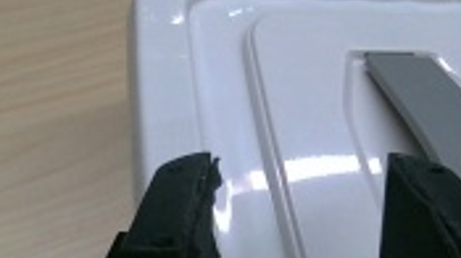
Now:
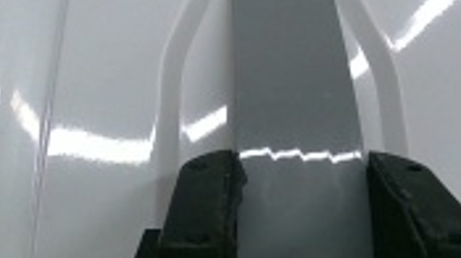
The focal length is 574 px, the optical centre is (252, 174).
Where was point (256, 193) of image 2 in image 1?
hidden
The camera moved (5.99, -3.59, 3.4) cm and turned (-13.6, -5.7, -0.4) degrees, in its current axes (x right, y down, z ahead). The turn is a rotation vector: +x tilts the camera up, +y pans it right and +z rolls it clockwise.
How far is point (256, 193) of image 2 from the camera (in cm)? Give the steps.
Match in image 1: hidden, so can't triangulate
Estimated depth ≈ 11.0 cm
